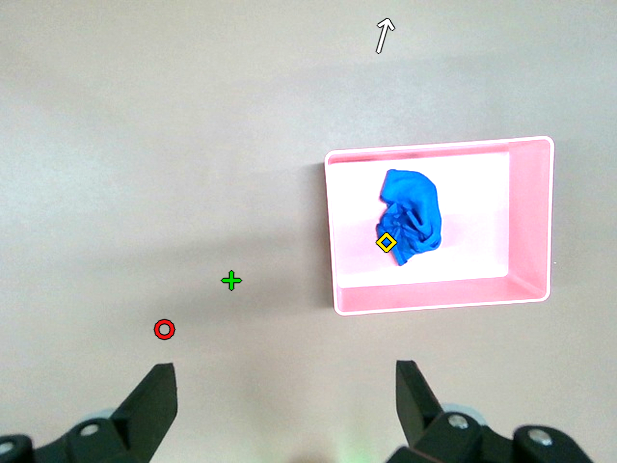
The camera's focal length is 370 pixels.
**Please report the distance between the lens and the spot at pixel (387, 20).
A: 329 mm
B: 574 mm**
B

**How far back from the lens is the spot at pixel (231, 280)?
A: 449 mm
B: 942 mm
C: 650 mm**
C

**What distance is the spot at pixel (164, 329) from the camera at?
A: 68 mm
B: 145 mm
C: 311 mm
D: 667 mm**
D

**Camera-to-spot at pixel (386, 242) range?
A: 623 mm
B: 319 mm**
A

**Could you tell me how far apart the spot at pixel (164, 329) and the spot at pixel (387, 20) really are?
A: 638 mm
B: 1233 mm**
A

